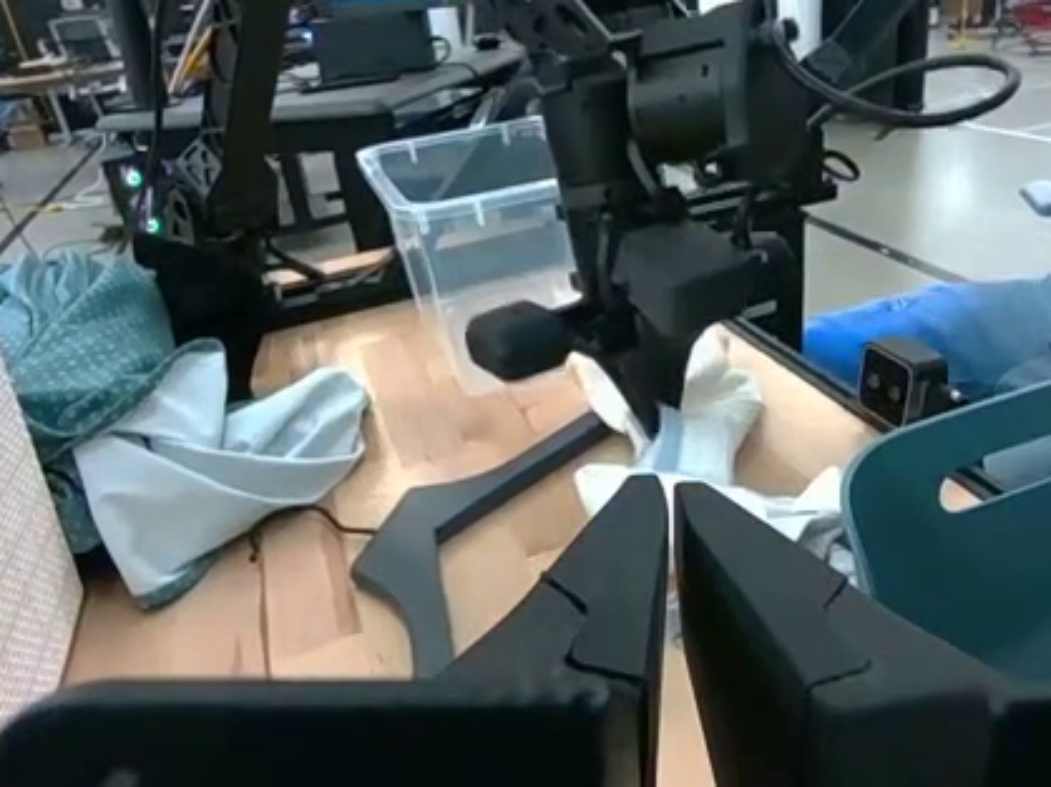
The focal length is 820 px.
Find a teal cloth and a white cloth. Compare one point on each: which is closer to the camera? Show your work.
Teal cloth: at (74, 308), depth: about 52.2 cm
White cloth: at (197, 466), depth: about 44.9 cm
Compare the depths: 44.9 < 52.2
Closer: white cloth
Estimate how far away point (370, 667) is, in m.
0.385
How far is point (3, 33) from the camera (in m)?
3.884
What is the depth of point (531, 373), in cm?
42.5
